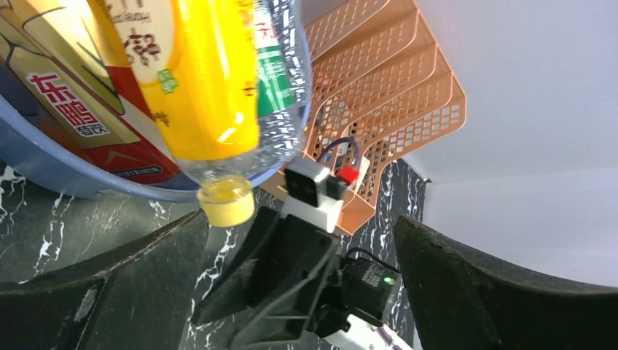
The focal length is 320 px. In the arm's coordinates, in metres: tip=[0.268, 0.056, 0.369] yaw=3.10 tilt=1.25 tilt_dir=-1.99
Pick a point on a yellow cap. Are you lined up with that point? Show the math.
Yellow cap: pixel (226, 193)
Going straight down, the gripper lands at: (87, 233)
Gap right in the image ≈ -0.012 m (as if seen from straight overhead; perspective puts the point's pixel right of the landing spot)
Gap up in the image ≈ 0.016 m
Image right, in the arm's axes = (cos(yaw), sin(yaw)) = (cos(3.10), sin(3.10)) = (-0.999, 0.042)
Image up, in the arm's axes = (-sin(yaw), cos(yaw)) = (-0.042, -0.999)
Move = gap right * image right + gap up * image up = -0.012 * (-0.999, 0.042) + 0.016 * (-0.042, -0.999) = (0.011, -0.016) m
Goal = tip + move = (0.268, 0.056) + (0.011, -0.016) = (0.279, 0.040) m
Length of the move = sqrt(0.011^2 + (-0.016)^2) = 0.019 m
Lined up (within 0.02 m)? 0.019 < 0.02, so yes
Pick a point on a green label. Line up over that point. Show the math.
Green label: pixel (275, 98)
Going straight down, the gripper lands at: (87, 233)
Gap right in the image ≈ 0.007 m
Gap up in the image ≈ 0.072 m
Image right, in the arm's axes = (cos(yaw), sin(yaw)) = (cos(3.10), sin(3.10)) = (-0.999, 0.042)
Image up, in the arm's axes = (-sin(yaw), cos(yaw)) = (-0.042, -0.999)
Move = gap right * image right + gap up * image up = 0.007 * (-0.999, 0.042) + 0.072 * (-0.042, -0.999) = (-0.010, -0.072) m
Goal = tip + move = (0.268, 0.056) + (-0.010, -0.072) = (0.258, -0.016) m
Length of the move = sqrt((-0.010)^2 + (-0.072)^2) = 0.073 m
Lined up before the move (within 0.02 m)? 0.073 >= 0.02, so no
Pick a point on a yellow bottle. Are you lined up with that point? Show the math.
Yellow bottle: pixel (185, 40)
Going straight down, the gripper lands at: (87, 233)
Gap right in the image ≈ -0.059 m (as if seen from straight overhead; perspective puts the point's pixel right of the landing spot)
Gap up in the image ≈ 0.068 m
Image right, in the arm's axes = (cos(yaw), sin(yaw)) = (cos(3.10), sin(3.10)) = (-0.999, 0.042)
Image up, in the arm's axes = (-sin(yaw), cos(yaw)) = (-0.042, -0.999)
Move = gap right * image right + gap up * image up = -0.059 * (-0.999, 0.042) + 0.068 * (-0.042, -0.999) = (0.056, -0.070) m
Goal = tip + move = (0.268, 0.056) + (0.056, -0.070) = (0.324, -0.014) m
Length of the move = sqrt(0.056^2 + (-0.070)^2) = 0.090 m
Lined up (within 0.02 m)? 0.090 >= 0.02, so no
